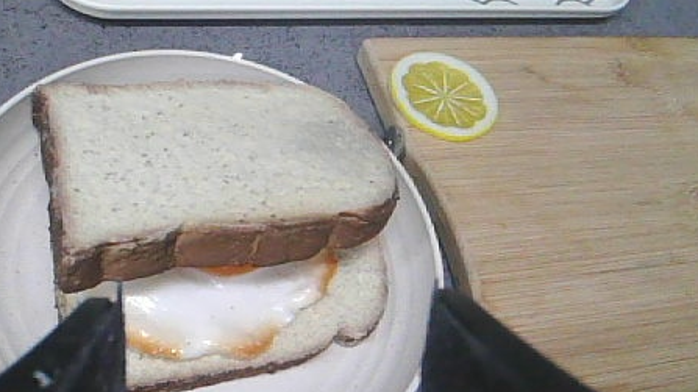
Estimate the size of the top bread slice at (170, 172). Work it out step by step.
Real span ≈ 13.8 cm
Edge pixels: (50, 189), (382, 144)
Span in the image = √((382 − 50)² + (189 − 144)²) = 335 px
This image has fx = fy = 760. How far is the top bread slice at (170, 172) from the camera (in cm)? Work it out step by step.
Depth = focal length × real span ÷ span in the image = 760 × 13.8 ÷ 335 = 31.3 cm
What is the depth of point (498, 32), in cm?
46.7
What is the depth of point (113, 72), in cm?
34.6
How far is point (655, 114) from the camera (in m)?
0.43
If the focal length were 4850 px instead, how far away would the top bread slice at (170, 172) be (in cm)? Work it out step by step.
Depth = focal length × real span ÷ span in the image = 4850 × 13.8 ÷ 335 = 199.8 cm
